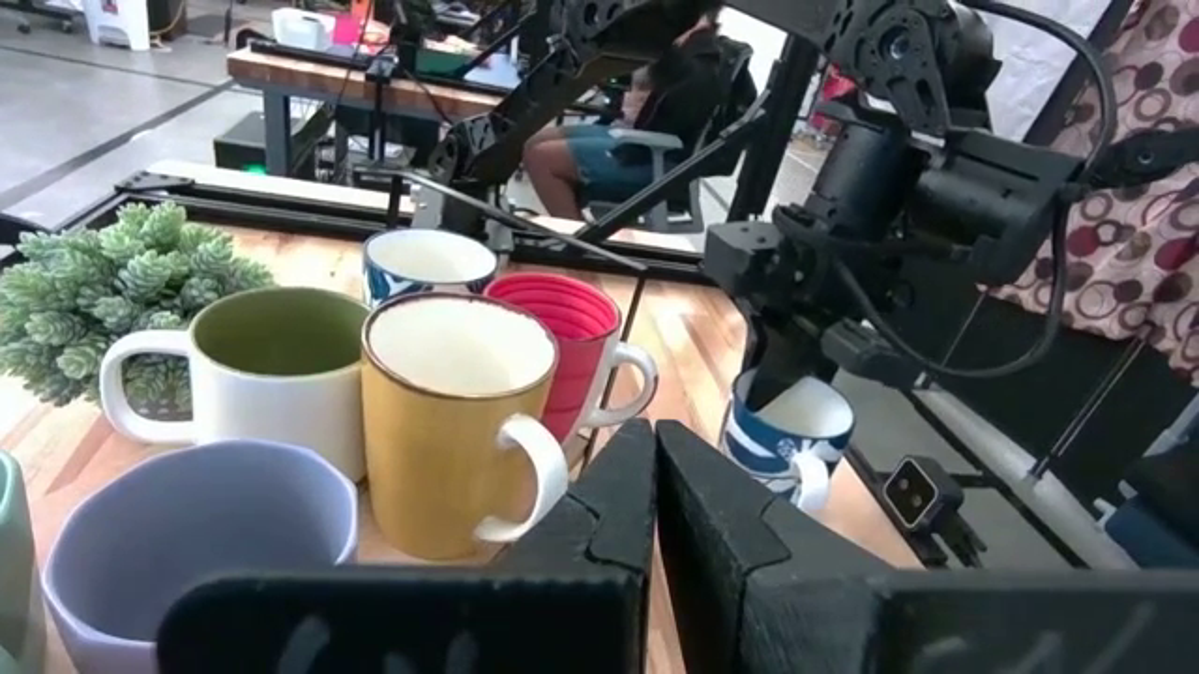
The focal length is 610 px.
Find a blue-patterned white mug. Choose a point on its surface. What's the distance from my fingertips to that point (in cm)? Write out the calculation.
Where the fingertips would meet: pixel (659, 448), depth ≈ 11.0 cm
Blue-patterned white mug: pixel (418, 261), depth ≈ 39.6 cm
Forward = object depth - fingertip depth = 39.6 - 11.0 = 28.6 cm
Right of the fingertips ≈ -13.1 cm
Down from the fingertips ≈ -7.2 cm
Distance = √(forward² + right² + down²) = √(28.6² + (-13.1)² + (-7.2)²) = 32.3 cm
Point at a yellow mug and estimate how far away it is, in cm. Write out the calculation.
Location: (459, 352)
Opposite edges: (452, 294), (474, 554)
Span in pixels = √((474 - 452)² + (554 - 294)²) = 261 px
Physical span ≈ 13.9 cm
Depth = focal length × physical span / span in pixels = 610 × 13.9 / 261 = 32.5 cm
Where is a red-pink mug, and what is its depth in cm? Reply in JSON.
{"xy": [568, 306], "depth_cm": 39.2}
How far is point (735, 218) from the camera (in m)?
0.799
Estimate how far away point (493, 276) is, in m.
0.395
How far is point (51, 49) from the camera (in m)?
4.245
